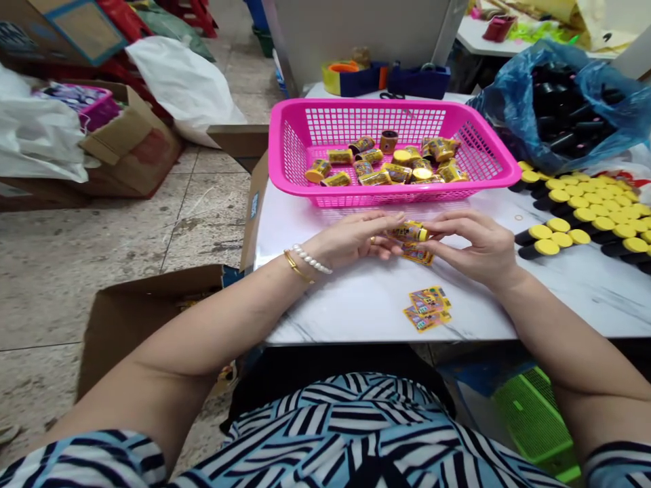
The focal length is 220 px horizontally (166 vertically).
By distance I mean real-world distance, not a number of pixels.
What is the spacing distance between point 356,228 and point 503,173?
265mm

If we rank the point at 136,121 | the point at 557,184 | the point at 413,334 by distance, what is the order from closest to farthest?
the point at 413,334, the point at 557,184, the point at 136,121

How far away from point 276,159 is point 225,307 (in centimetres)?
24.1

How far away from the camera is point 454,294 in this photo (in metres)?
0.280

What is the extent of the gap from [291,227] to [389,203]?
16.5cm

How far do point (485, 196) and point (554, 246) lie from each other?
0.167 meters

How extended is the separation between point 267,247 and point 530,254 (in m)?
0.414

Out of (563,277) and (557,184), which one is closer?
(563,277)

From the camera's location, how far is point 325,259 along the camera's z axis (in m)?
0.252

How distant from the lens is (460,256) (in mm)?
221

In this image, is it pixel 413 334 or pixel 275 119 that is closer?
pixel 413 334

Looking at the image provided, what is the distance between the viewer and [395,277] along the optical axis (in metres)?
0.300

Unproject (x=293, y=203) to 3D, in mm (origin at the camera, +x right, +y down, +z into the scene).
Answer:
(-50, -89, 380)

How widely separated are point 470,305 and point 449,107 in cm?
45.2

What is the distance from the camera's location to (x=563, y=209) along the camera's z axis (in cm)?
31.6

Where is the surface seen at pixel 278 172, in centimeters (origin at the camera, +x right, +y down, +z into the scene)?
(-5.6, -11.9, 29.4)

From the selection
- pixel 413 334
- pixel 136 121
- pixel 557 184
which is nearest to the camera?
pixel 413 334

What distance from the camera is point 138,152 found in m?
1.203

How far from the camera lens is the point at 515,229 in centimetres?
31.5

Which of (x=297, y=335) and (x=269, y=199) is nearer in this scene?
(x=297, y=335)

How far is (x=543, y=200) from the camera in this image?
329mm

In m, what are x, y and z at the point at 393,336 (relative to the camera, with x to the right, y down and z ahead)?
(0.087, 0.156, 0.269)

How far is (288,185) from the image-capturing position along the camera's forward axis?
0.288 metres
